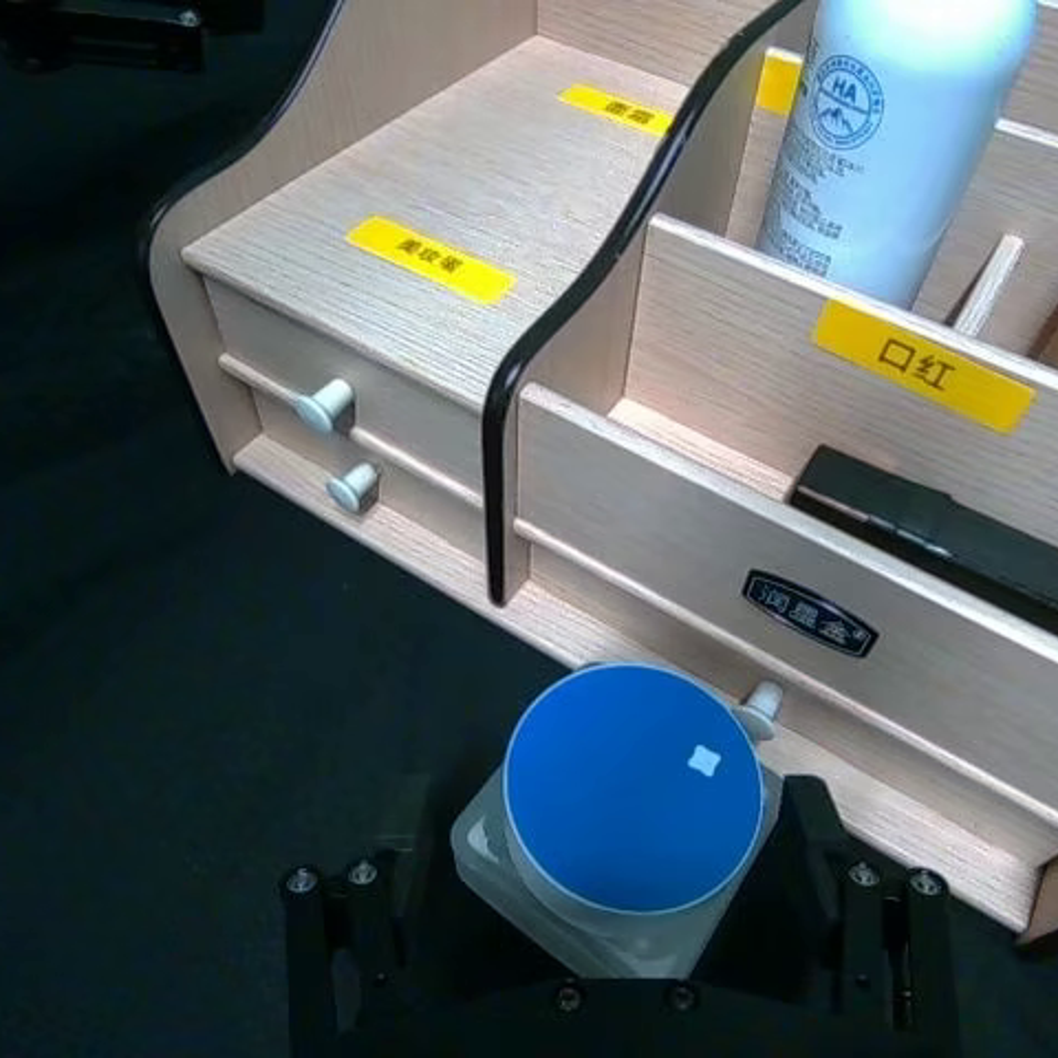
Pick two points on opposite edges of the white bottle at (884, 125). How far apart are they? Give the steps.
True span ~ 4.1 cm
Edges: (797, 97), (979, 157)
Span in pixels = sqrt((979 - 797)**2 + (157 - 97)**2) = 192 px
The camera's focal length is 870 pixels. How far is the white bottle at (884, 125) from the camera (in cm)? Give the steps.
Distance = focal length * true span / span in pixels = 870 * 4.1 / 192 = 18.6 cm
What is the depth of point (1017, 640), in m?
0.162
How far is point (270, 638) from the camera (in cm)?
25.3
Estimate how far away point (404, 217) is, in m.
0.246
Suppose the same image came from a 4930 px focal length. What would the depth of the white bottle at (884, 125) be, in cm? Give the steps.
Distance = focal length * true span / span in pixels = 4930 * 4.1 / 192 = 105.3 cm
